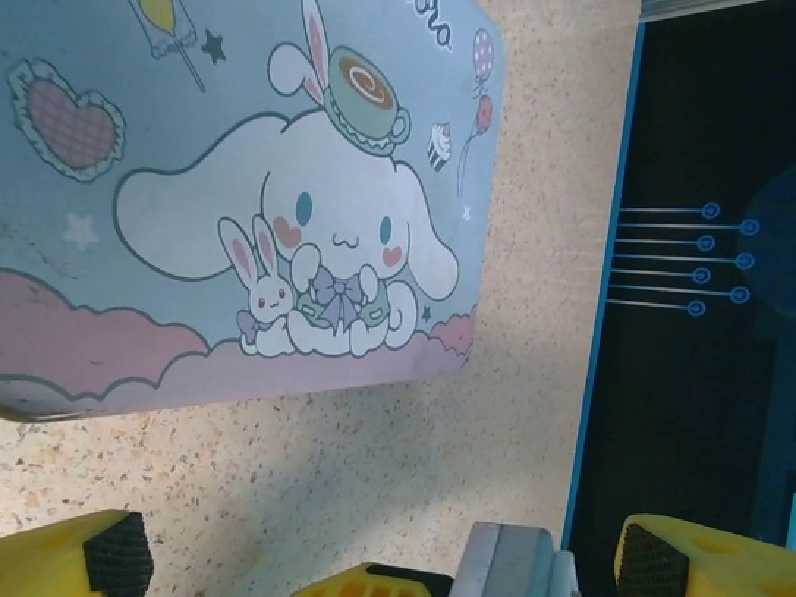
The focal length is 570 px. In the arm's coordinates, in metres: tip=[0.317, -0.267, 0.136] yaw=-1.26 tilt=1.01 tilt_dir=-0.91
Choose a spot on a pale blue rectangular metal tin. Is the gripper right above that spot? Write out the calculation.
Pale blue rectangular metal tin: pixel (195, 157)
Spot straight below the gripper: (186, 470)
Error right in the picture ≈ 0.005 m
Error up in the picture ≈ 0.065 m
Picture right, in the arm's axes = (cos(yaw), sin(yaw)) = (cos(-1.26), sin(-1.26)) = (0.306, -0.952)
Picture up, in the arm's axes = (-sin(yaw), cos(yaw)) = (0.952, 0.306)
Move = error right × picture right + error up × picture up = 0.005 × (0.306, -0.952) + 0.065 × (0.952, 0.306) = (0.063, 0.015) m
Target = tip + move = (0.317, -0.267) + (0.063, 0.015) = (0.380, -0.252) m
Distance to move = √(0.063² + 0.015²) = 0.065 m
Lined up (within 0.02 m)? 0.065 ≥ 0.02, so no
